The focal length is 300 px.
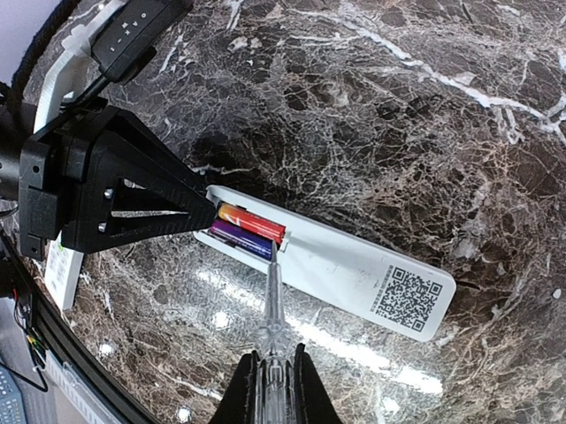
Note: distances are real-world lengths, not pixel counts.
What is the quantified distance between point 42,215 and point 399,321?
172mm

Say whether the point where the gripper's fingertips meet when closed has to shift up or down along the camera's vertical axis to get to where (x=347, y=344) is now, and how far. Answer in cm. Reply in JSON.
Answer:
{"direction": "down", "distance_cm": 2.5}

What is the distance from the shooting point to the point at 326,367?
0.544 feet

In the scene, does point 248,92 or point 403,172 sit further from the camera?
point 248,92

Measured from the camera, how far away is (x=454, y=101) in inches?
5.54

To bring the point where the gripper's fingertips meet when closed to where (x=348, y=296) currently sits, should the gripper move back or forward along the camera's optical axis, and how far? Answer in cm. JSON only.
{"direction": "forward", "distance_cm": 4.8}

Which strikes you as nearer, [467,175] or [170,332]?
[467,175]

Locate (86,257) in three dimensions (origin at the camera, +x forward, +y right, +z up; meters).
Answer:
(0.267, -0.193, -0.046)

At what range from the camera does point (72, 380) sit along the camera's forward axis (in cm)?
28.1

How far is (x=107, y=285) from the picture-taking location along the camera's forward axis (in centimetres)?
25.0

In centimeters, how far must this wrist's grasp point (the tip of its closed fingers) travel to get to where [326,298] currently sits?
5.9

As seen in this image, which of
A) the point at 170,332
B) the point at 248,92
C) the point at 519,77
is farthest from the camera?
the point at 170,332

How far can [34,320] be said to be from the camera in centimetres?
32.9

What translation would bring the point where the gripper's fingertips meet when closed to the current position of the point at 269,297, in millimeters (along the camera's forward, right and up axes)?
(21, -2, 19)

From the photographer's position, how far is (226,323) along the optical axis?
0.639 ft

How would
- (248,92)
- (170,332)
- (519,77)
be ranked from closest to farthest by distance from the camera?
(519,77) < (248,92) < (170,332)

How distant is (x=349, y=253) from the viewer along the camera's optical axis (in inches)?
5.64

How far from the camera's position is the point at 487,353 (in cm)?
12.7

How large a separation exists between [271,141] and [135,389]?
0.256 m

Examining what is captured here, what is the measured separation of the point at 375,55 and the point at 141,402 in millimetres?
344

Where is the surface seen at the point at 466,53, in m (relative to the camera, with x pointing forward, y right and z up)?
(0.136, 0.113, 0.093)

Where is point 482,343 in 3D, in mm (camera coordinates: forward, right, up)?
(129, 115, -72)

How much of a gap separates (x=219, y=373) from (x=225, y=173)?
14.3 cm

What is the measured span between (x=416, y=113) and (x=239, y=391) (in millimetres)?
157

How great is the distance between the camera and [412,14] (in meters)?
0.149

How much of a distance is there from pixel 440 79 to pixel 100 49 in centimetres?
17.7

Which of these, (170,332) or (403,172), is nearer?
(403,172)
